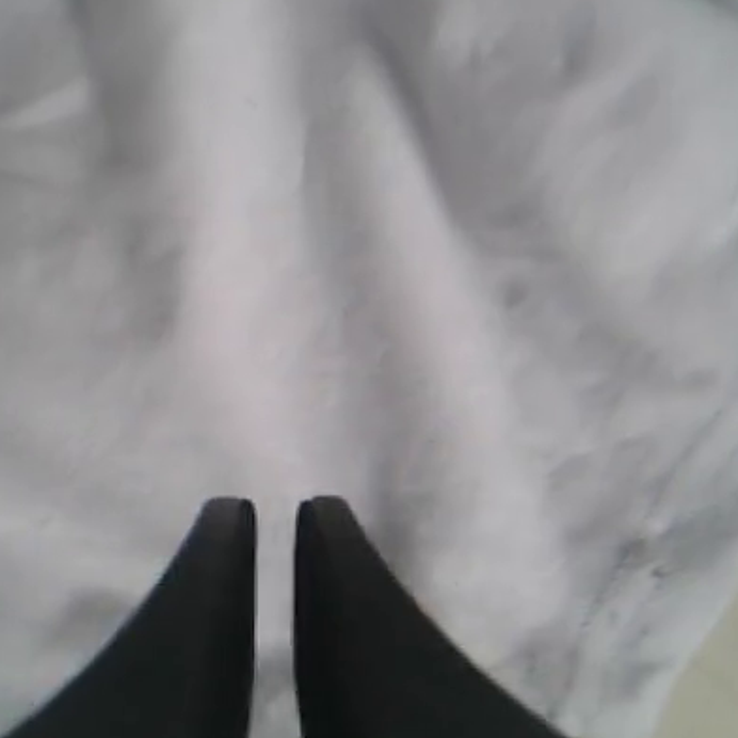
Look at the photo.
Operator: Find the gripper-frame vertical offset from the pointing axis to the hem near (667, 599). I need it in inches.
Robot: Down by 1.6 in.
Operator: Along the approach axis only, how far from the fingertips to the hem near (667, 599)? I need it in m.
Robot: About 0.045 m.
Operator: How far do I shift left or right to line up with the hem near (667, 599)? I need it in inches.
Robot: Right by 3.0 in.
